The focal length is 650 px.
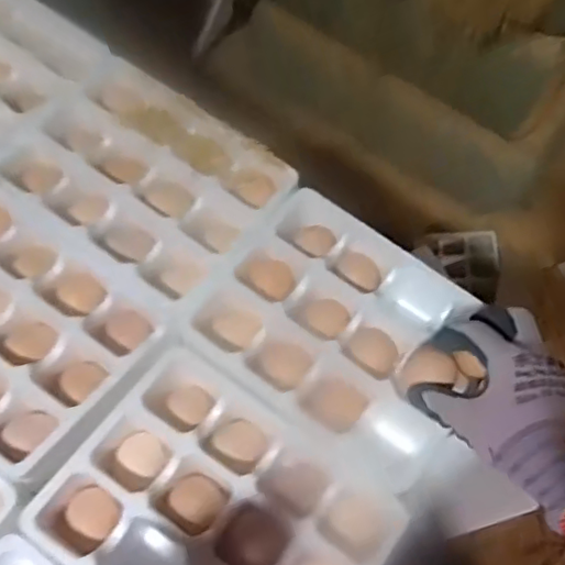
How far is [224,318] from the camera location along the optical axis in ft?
1.914

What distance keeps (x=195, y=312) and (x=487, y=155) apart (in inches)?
38.54

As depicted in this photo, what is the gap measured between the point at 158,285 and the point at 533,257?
3.272ft

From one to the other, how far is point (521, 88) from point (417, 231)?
41.6cm

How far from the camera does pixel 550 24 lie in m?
0.990

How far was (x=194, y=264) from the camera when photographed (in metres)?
0.611

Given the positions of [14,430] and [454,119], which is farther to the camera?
[454,119]

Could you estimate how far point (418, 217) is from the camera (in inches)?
58.96

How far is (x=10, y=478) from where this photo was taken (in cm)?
49.7

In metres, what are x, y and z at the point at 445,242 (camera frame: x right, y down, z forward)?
(0.357, -0.081, 1.410)

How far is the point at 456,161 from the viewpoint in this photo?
140.4 cm

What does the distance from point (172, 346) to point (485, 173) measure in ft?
3.337

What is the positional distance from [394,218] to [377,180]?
3.67 inches

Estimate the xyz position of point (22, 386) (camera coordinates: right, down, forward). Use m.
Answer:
(-0.207, 0.086, 0.536)

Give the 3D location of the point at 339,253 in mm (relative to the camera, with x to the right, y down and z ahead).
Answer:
(55, -25, 615)

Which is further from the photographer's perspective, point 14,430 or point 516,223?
point 516,223

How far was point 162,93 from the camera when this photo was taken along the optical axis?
2.234ft

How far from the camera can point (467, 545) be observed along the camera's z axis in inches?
47.64

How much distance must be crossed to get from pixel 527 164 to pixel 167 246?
0.953 m

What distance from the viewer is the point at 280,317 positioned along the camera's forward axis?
1.881 feet
